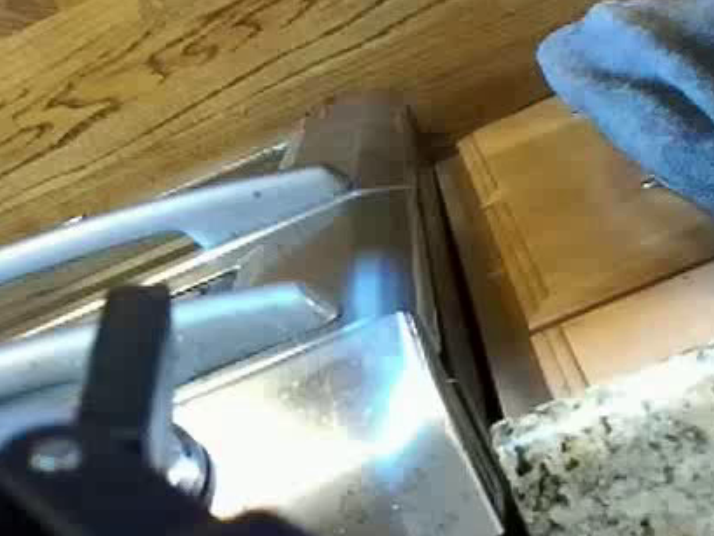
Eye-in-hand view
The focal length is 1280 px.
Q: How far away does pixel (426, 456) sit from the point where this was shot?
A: About 50.9 cm.
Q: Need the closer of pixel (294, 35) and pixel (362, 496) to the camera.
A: Pixel (362, 496).
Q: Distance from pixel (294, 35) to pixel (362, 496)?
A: About 86.9 cm.
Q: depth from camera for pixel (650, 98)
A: About 72.5 cm.
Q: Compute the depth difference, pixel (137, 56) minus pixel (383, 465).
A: About 80.4 cm.
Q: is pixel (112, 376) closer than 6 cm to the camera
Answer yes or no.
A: No.
